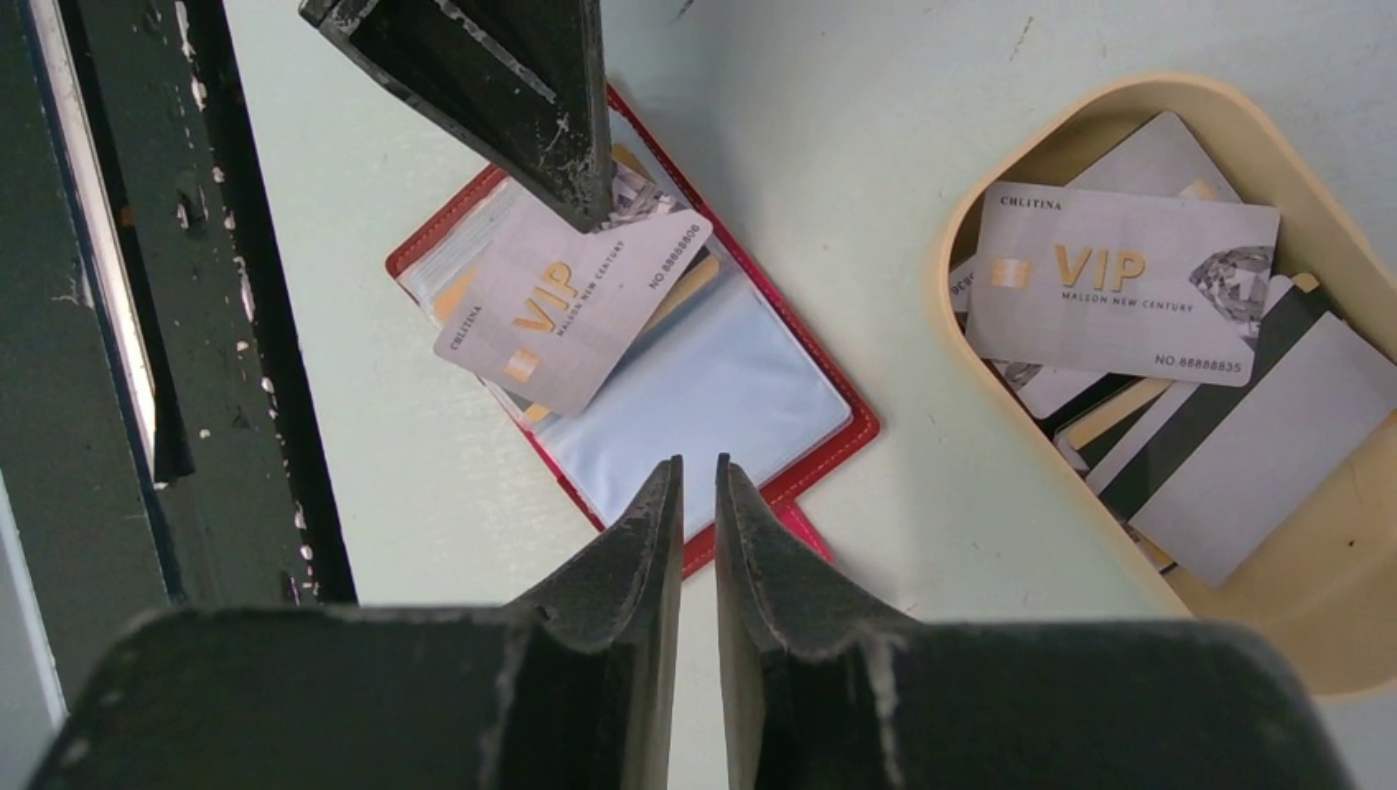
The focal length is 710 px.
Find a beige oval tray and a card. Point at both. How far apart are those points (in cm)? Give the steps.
Beige oval tray: at (1312, 591), depth ≈ 23.7 cm
Card: at (1117, 288), depth ≈ 21.3 cm
Offset in the image plane ≈ 12.7 cm
Depth offset = 23.7 - 21.3 = 2.4 cm
Straight-line distance = √(offset in the image plane² + depth offset²) = √(12.7² + 2.4²) = 12.9 cm
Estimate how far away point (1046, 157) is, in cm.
21.5
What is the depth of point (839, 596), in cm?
8.0
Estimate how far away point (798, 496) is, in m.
0.254
